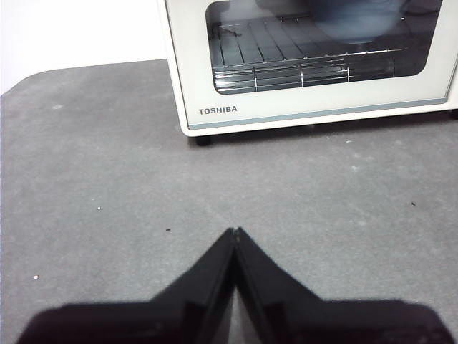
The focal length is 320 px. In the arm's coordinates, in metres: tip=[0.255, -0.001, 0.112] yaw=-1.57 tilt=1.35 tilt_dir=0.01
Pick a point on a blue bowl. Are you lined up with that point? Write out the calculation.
Blue bowl: pixel (354, 18)
Where the gripper would land if it went straight down: below the image
Offset right in the image ≈ 0.119 m
Offset up in the image ≈ 0.244 m
Image right, in the arm's axes = (cos(yaw), sin(yaw)) = (cos(-1.57), sin(-1.57)) = (0.001, -1.000)
Image up, in the arm's axes = (-sin(yaw), cos(yaw)) = (1.000, 0.001)
Move = offset right · image right + offset up · image up = 0.119 · (0.001, -1.000) + 0.244 · (1.000, 0.001) = (0.244, -0.119) m
Target = tip + move = (0.255, -0.001) + (0.244, -0.119) = (0.499, -0.120) m
Length of the move = √(0.244² + (-0.119)²) = 0.271 m
Lined up (within 0.02 m)? 0.271 ≥ 0.02, so no
